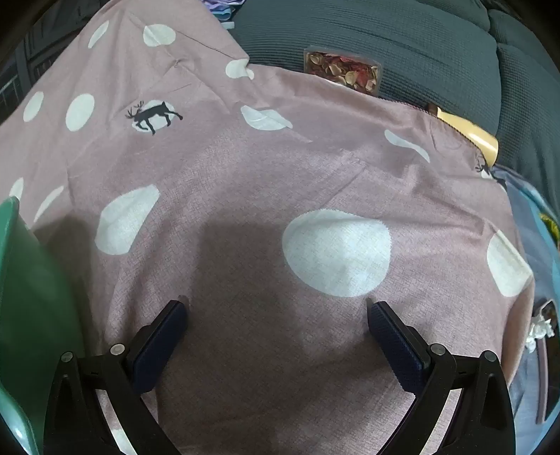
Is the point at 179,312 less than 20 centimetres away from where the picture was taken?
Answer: Yes
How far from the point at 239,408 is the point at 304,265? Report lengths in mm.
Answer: About 93 millimetres apart.
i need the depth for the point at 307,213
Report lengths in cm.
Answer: Maybe 16.0 centimetres.
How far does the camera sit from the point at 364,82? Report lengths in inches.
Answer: Roughly 9.9 inches.
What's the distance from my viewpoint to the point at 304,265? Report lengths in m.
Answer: Estimated at 0.133 metres.
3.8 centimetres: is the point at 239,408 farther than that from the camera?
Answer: Yes
